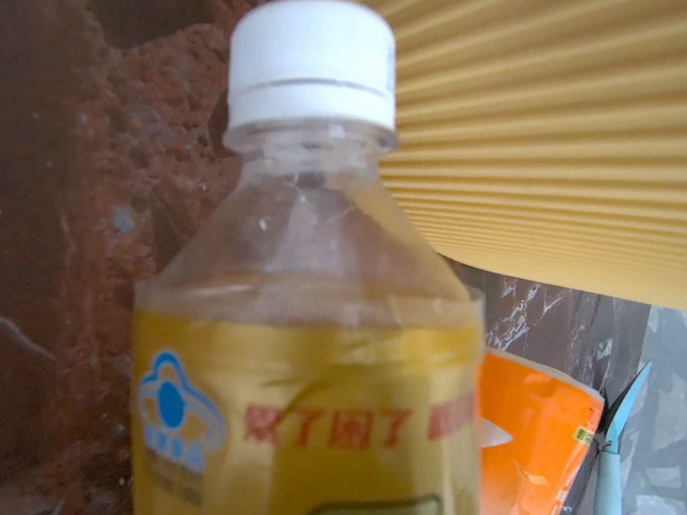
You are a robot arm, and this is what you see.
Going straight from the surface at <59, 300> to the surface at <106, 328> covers one centimetre.
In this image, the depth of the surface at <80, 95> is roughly eight centimetres.
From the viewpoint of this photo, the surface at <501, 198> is ten centimetres away.
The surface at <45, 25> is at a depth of seven centimetres.
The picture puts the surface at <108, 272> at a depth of eight centimetres.
